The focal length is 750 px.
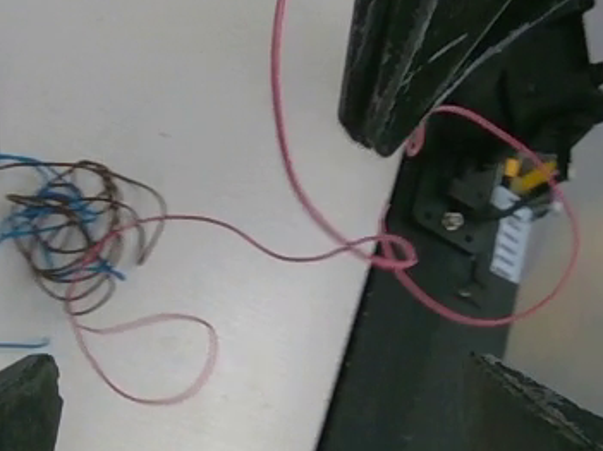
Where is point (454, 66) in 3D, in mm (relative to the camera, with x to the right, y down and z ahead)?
(31, -32, 156)

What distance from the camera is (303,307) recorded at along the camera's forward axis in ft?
1.606

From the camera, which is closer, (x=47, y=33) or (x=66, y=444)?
(x=66, y=444)

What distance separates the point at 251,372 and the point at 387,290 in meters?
0.121

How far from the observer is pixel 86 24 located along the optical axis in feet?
1.510

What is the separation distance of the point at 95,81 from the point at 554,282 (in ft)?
1.274

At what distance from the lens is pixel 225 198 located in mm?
480

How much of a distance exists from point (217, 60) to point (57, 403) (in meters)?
0.382

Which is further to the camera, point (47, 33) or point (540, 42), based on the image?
point (540, 42)

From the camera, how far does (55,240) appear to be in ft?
1.376

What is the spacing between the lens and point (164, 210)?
457 millimetres

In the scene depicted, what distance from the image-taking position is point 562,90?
489 millimetres

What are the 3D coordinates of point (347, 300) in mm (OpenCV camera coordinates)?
(31, 52, 508)

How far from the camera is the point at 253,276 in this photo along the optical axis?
0.476 meters

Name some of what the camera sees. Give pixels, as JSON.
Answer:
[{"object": "red wire", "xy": [279, 117]}]

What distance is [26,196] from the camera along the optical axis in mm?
417

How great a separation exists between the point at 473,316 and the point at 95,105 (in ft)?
1.015

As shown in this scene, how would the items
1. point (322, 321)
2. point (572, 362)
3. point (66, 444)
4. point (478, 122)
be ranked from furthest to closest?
point (572, 362)
point (478, 122)
point (322, 321)
point (66, 444)
